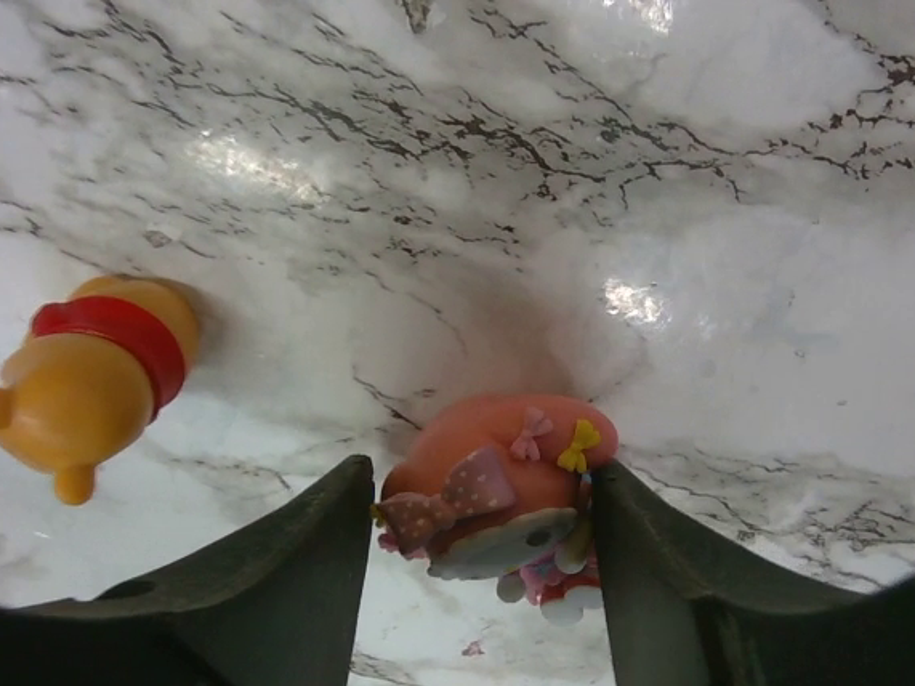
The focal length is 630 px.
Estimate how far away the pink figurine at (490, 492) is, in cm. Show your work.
True size ≈ 4.0 cm
Edges: (468, 580), (516, 396)
Size in pixels = √((516 - 468)² + (580 - 396)²) = 190 px
Depth = focal length × true size / size in pixels = 630 × 4.0 / 190 = 13.3 cm
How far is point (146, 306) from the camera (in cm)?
12.3
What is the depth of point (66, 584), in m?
0.18
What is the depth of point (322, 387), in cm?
15.2
